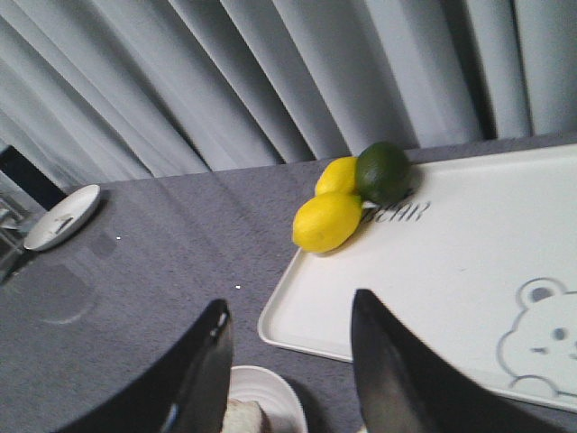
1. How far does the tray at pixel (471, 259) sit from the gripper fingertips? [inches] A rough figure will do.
14 inches
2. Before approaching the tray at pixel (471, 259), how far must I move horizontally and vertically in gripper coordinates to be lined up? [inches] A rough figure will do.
7 inches right, 5 inches down
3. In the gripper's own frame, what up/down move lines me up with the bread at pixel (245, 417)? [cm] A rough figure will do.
21 centimetres down
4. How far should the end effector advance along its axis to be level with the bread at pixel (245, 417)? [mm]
176 millimetres
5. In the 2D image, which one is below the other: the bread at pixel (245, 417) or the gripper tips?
the bread at pixel (245, 417)
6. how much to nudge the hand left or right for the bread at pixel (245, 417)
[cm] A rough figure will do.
4 centimetres left
